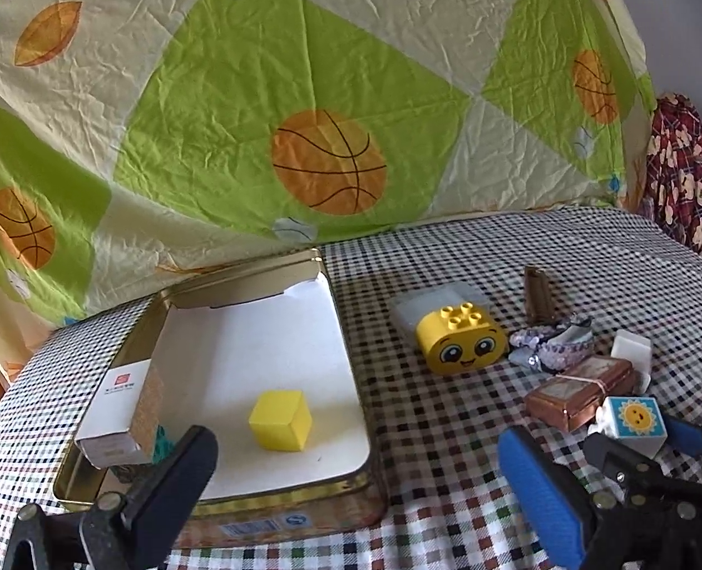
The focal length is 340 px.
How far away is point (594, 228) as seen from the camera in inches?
18.04

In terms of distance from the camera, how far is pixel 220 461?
0.607ft

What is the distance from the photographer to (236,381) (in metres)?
0.259

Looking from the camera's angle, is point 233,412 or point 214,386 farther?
point 214,386

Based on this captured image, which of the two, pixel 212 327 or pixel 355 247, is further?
pixel 355 247

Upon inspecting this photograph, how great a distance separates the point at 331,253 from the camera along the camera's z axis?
49.2 centimetres

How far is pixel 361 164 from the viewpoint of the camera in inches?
18.12

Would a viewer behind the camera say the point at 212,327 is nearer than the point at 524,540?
No

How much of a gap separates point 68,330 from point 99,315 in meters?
0.082

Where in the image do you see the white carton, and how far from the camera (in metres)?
[117,412], 0.152 metres

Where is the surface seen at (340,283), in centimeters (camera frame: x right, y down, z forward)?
(-1.3, -0.1, 40.3)

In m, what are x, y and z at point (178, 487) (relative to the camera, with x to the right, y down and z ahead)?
(-0.048, 0.053, 0.072)

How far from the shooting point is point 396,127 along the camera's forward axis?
0.448 metres

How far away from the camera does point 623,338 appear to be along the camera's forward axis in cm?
20.2

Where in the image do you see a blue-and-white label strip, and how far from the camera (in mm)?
[260, 526], 126 mm

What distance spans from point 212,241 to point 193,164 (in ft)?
0.413

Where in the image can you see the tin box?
(360, 395)

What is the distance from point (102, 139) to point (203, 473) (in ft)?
1.604

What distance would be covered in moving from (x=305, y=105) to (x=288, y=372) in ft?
1.138

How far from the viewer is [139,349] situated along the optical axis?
28.1 centimetres
